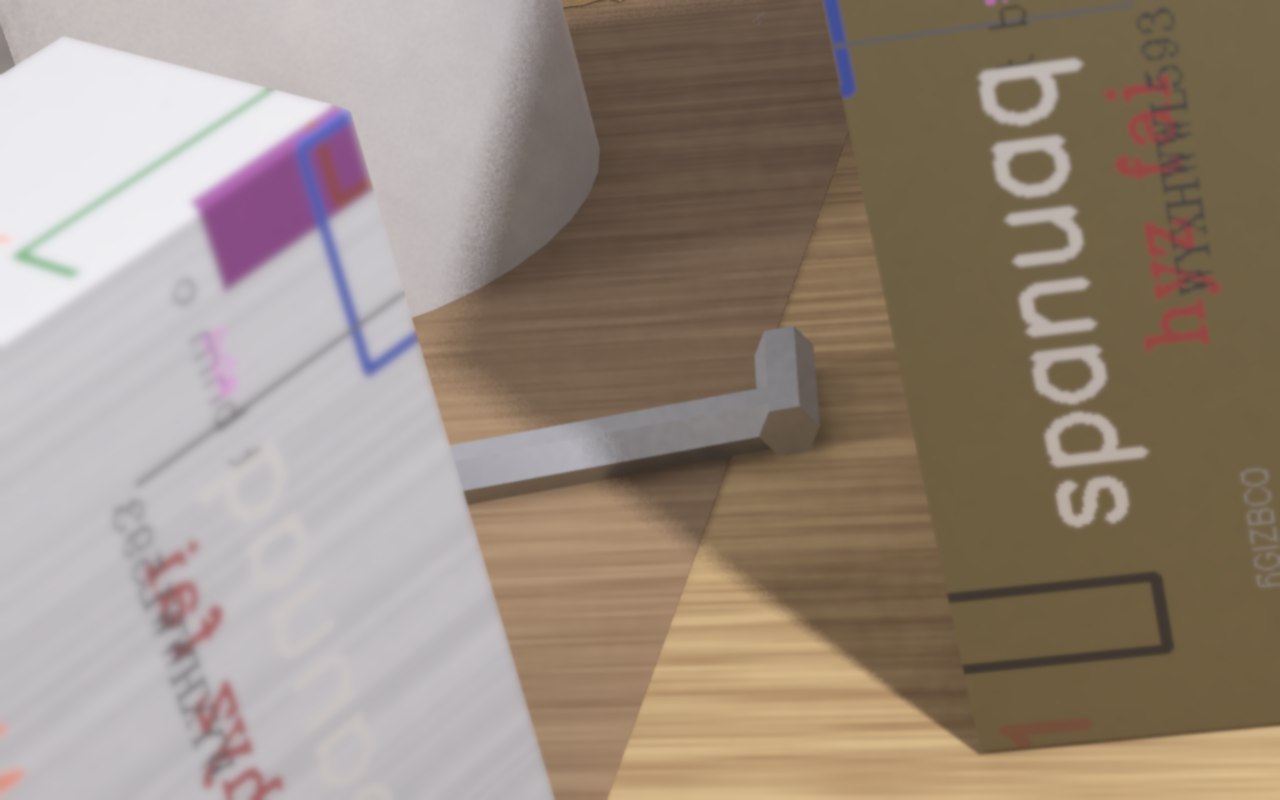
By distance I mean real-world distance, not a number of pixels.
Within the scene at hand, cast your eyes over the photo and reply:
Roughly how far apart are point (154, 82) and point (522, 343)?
0.27m

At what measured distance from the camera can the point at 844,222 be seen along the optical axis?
1.822 ft

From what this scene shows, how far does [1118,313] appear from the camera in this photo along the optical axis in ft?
1.30

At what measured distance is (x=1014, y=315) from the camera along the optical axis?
15.71 inches

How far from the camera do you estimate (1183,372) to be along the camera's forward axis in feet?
1.31

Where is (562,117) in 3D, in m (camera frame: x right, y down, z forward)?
(-0.013, -0.046, 0.571)

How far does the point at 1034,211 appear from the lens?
1.283 ft

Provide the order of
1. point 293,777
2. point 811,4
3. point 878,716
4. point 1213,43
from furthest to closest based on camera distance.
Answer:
point 811,4
point 878,716
point 1213,43
point 293,777

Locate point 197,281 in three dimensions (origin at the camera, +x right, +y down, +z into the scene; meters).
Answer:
(-0.033, -0.009, 0.257)

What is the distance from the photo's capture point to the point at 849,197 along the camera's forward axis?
0.56 meters

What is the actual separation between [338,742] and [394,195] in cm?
27.7

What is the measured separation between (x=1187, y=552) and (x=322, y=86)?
18.0 cm

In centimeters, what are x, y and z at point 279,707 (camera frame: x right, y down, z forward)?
(-2.8, 2.4, 27.3)

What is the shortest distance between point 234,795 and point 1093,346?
0.16 metres

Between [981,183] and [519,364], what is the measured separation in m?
0.16

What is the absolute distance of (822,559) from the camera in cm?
47.9

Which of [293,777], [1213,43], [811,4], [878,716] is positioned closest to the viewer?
[293,777]

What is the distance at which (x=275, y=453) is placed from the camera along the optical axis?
0.27 meters

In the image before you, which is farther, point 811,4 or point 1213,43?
point 811,4

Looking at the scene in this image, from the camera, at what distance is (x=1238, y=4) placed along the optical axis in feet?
1.23

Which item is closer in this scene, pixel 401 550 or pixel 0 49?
pixel 401 550

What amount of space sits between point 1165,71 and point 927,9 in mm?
27

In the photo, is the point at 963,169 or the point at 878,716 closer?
the point at 963,169
